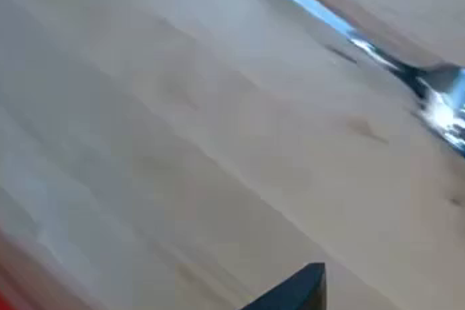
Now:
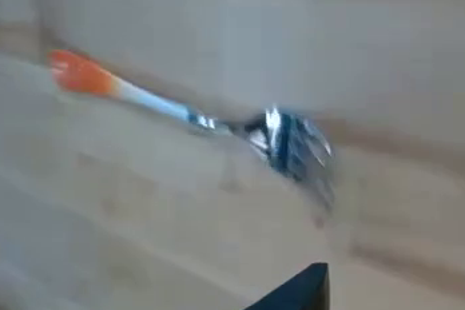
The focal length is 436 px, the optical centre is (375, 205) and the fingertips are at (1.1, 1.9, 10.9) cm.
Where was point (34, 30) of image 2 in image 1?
out of view
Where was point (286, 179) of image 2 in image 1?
[438, 143]
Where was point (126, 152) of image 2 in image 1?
[226, 37]
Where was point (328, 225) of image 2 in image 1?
out of view
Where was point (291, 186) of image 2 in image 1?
[440, 152]
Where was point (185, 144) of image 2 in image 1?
[317, 58]
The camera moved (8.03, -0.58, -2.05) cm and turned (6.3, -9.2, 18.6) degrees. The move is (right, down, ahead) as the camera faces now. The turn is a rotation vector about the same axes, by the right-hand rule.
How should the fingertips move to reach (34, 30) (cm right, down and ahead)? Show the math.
In image 1: out of view, so can't triangulate
Depth by eye ≈ 24.1 cm
Right of the camera ≈ -19.2 cm
Down from the camera ≈ -9.8 cm
From the fingertips = (right, down, depth) - fingertips = (-19.2, -9.8, 24.1) - (1.1, 1.9, 10.9) = (-20.3, -11.7, 13.2) cm
Between the fingers? no
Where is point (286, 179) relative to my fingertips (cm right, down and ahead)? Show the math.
In image 1: (438, 143)
Lens distortion: small
With the camera's turn undone = (438, 143) rotated by (-6.3, 9.2, -18.6) degrees = (493, 161)
Shift in x = 493 - 286 = 207 px
Pixels from centre = 493 - 375 = 118 px
Depth = (focal length × move right - pixels from centre × move ahead) / shift = (436 × 8.03 - 118 × (-2.05)) / 207 = (3501.08 - (-241.9)) / 207 = 3742.98 / 207 = 18.1 cm
Right of the camera = (x - centre x) × depth / focal length = (286 - 375) × 18.1 / 436 = -3.7 cm
Down from the camera = (y - centre y) × depth / focal length = (179 - 205) × 18.1 / 436 = -1.1 cm
From the fingertips = (right, down, depth) - fingertips = (-3.7, -1.1, 18.1) - (1.1, 1.9, 10.9) = (-4.8, -3.0, 7.2) cm
Between the fingers? no
